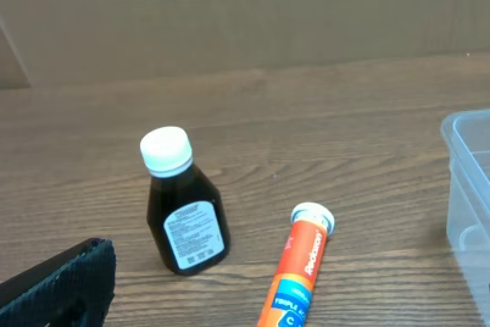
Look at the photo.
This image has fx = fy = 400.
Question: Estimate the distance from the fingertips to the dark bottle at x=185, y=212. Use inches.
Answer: 7.5 in.

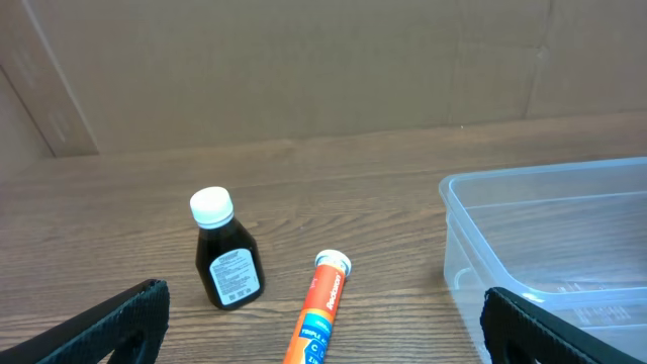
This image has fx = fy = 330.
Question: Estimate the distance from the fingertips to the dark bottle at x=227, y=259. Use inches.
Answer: 7.5 in.

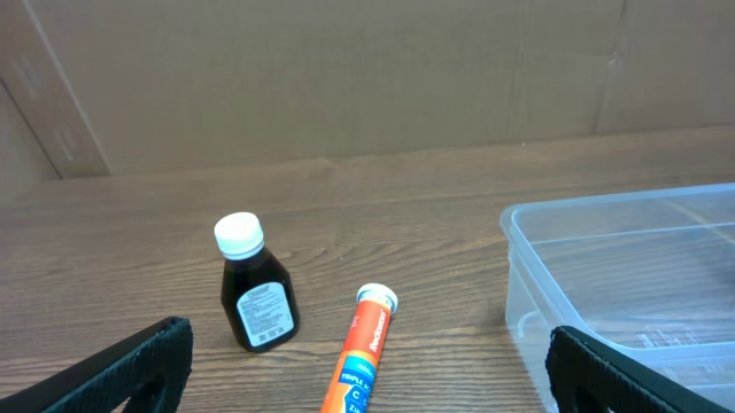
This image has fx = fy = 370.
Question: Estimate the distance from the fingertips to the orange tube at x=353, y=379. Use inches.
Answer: 6.3 in.

